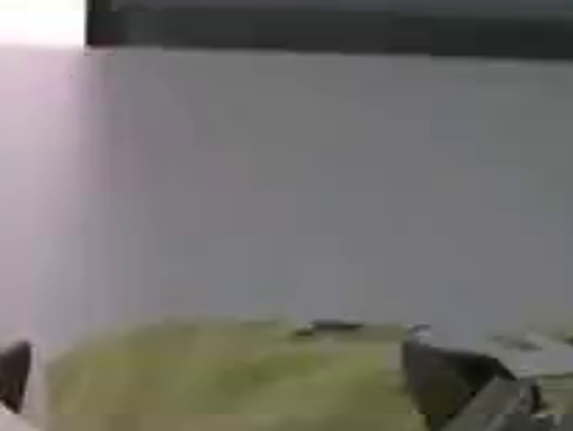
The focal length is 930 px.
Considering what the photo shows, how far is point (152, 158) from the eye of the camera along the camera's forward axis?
1.591 feet

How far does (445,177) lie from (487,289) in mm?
113

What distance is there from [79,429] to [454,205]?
0.787 ft

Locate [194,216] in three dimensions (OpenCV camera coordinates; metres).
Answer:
(-0.044, 0.000, 0.430)

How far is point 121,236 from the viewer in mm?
407

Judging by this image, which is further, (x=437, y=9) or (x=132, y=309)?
(x=437, y=9)

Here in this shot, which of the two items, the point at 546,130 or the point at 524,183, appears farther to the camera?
the point at 546,130

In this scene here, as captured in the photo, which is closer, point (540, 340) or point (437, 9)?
point (540, 340)

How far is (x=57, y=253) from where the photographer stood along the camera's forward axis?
389 mm

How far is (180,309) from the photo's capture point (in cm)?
35.8

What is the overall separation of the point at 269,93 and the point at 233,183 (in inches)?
5.60

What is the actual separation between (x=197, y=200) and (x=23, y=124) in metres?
0.14

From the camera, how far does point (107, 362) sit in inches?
12.68

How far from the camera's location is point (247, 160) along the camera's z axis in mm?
492

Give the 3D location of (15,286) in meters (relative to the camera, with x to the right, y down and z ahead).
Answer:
(-0.109, 0.029, 0.361)

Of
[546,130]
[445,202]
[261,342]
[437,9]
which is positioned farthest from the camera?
[437,9]

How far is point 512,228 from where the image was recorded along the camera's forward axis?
0.45 m

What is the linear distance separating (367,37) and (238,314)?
1.26 metres

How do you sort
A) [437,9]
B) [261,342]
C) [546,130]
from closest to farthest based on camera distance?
[261,342]
[546,130]
[437,9]

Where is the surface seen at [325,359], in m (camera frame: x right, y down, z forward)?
(0.013, 0.051, 0.339)

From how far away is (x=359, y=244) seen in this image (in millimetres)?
420

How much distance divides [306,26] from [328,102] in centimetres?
97.8

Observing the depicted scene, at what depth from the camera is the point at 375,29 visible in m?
1.55
